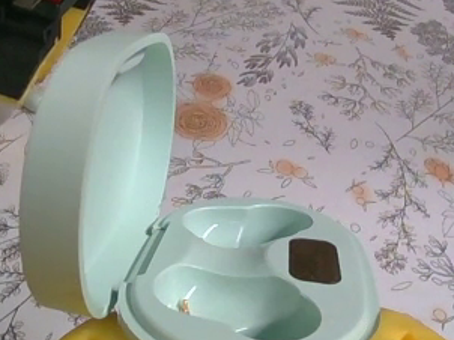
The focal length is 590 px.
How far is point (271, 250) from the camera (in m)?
0.099
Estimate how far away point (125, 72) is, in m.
0.097
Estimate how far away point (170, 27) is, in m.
0.461
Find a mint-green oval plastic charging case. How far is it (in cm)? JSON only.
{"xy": [242, 298], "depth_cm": 9.1}
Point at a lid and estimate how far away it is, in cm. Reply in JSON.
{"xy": [69, 193], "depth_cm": 6.8}
